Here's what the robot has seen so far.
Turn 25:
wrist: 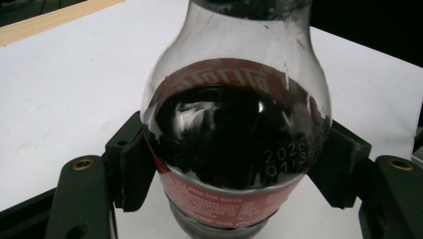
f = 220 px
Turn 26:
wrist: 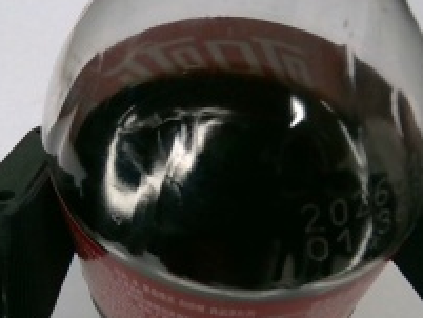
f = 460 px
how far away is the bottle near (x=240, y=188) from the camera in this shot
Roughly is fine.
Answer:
around 66 mm
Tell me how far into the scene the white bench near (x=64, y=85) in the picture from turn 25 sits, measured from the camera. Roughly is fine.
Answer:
around 254 mm
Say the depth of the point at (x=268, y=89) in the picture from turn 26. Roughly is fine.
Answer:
around 67 mm
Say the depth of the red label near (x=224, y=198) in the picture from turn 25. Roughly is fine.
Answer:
around 69 mm
